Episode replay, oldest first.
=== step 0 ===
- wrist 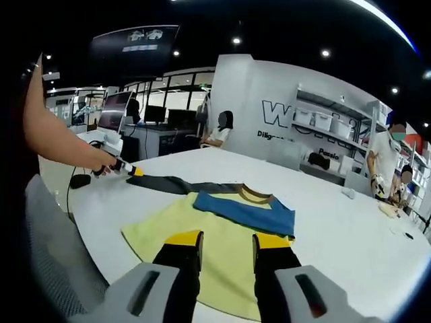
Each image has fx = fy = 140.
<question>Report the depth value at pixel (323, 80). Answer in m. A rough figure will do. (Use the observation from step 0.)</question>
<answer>1.9</answer>
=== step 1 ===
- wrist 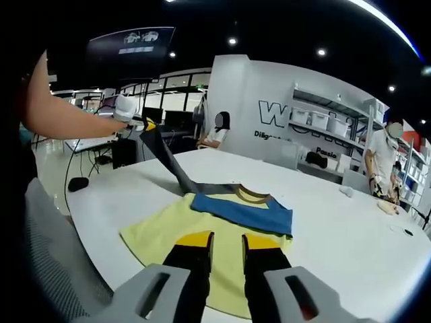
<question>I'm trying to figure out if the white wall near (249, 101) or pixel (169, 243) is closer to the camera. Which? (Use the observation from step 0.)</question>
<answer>pixel (169, 243)</answer>
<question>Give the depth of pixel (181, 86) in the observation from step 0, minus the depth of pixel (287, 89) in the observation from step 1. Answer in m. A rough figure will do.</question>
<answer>1.3</answer>
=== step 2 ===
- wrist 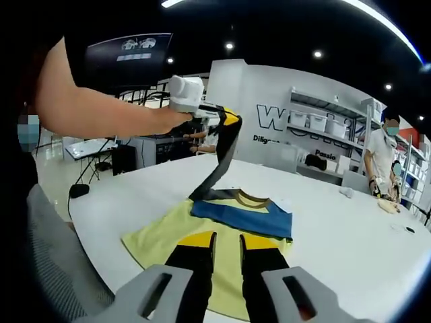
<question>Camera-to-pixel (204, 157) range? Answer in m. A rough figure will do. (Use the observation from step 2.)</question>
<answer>1.1</answer>
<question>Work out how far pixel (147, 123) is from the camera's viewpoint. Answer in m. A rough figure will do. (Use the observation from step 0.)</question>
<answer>2.6</answer>
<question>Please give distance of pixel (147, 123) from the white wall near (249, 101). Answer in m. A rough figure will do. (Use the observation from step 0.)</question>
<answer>2.2</answer>
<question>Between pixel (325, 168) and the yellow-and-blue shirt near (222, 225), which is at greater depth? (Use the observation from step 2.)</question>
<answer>pixel (325, 168)</answer>
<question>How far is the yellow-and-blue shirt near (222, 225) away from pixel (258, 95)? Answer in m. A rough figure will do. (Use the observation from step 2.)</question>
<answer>2.8</answer>
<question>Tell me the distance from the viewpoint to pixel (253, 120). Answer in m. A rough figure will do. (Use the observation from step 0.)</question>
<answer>2.6</answer>
